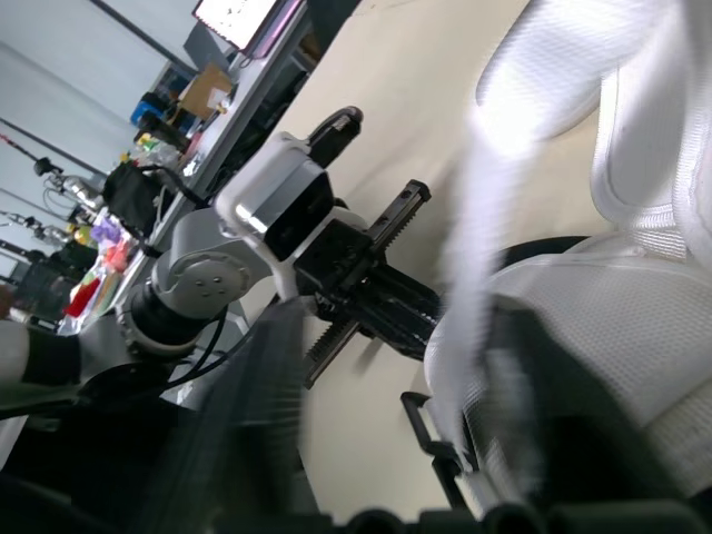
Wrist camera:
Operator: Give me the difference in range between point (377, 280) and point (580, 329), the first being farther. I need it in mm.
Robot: 112 millimetres
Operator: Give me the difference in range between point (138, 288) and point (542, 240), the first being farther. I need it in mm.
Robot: 109 millimetres
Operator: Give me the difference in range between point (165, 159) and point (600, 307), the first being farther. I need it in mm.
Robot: 1259 millimetres
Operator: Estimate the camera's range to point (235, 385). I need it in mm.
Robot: 71 millimetres
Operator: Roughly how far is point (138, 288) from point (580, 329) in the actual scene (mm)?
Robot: 302 millimetres
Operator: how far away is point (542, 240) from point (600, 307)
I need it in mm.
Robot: 105 millimetres
